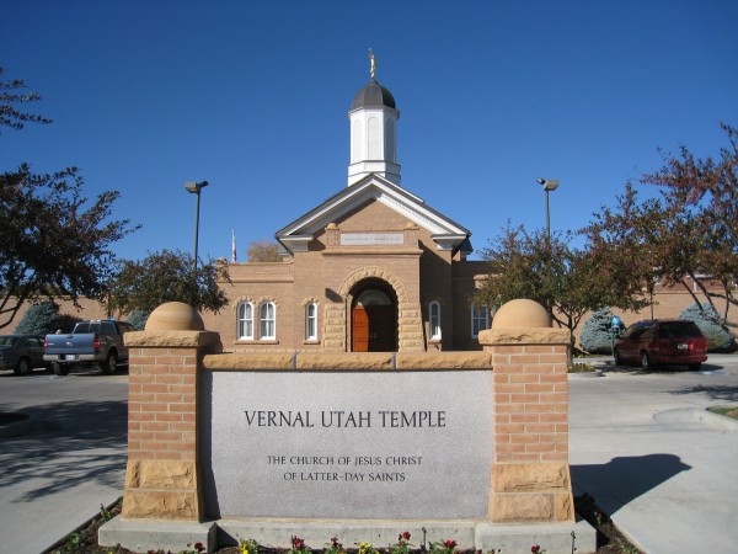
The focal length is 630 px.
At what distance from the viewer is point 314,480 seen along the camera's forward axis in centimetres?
544

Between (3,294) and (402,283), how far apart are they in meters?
14.9

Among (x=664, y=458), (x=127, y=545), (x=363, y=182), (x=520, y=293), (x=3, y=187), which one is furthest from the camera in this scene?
(x=363, y=182)

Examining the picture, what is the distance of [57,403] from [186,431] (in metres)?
10.9

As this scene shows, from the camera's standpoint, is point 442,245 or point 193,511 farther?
point 442,245

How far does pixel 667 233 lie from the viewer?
10.9m

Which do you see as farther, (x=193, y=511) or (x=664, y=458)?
(x=664, y=458)

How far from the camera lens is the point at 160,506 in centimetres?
530

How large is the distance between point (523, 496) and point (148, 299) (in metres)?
18.8

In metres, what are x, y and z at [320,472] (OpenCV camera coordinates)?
(-0.42, 1.69, 5.45)

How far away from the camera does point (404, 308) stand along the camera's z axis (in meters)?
24.3

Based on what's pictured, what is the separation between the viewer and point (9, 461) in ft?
26.9

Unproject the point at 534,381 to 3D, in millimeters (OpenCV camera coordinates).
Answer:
(1379, 867, 5230)

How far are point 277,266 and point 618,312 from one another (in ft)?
61.3

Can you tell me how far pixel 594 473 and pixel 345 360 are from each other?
3.87 m

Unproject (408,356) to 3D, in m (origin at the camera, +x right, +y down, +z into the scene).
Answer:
(0.34, 0.68, 5.38)

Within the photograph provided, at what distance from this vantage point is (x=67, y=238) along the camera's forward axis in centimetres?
1097

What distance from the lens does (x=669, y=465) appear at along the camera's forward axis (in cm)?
765

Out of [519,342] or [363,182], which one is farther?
[363,182]

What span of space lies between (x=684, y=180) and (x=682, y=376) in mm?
10540

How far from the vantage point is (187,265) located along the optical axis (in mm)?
22609

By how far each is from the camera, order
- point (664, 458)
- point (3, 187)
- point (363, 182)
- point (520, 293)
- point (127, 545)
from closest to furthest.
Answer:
point (127, 545)
point (664, 458)
point (3, 187)
point (520, 293)
point (363, 182)

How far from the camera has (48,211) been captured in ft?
35.8
